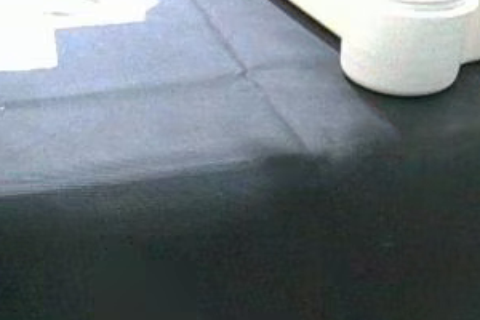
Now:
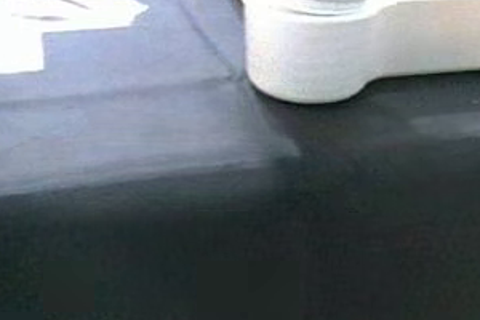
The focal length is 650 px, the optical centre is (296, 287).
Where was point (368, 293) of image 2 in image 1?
[380, 288]
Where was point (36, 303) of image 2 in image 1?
[53, 299]
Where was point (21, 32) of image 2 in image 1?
[34, 28]
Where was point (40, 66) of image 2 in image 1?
[54, 63]
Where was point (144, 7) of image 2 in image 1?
[156, 1]
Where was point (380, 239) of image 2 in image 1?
[392, 235]
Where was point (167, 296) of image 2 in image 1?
[182, 293]
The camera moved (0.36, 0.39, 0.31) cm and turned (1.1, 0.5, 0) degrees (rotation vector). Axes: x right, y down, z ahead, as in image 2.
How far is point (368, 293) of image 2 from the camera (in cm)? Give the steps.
Match in image 1: (380, 288)
Lens distortion: small
With the camera's turn undone = (380, 288) rotated by (-1.1, -0.5, 0) degrees = (374, 300)
Parallax in y = 300 - 293 = 7 px, too small to triangulate
Depth ≈ 31.4 cm
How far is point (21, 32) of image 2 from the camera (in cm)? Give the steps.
Match in image 1: (34, 28)
Lens distortion: small
With the camera's turn undone = (34, 28) rotated by (-1.1, -0.5, 0) degrees = (29, 41)
Parallax in y = 41 - 32 = 9 px, too small to triangulate
Depth ≈ 34.0 cm
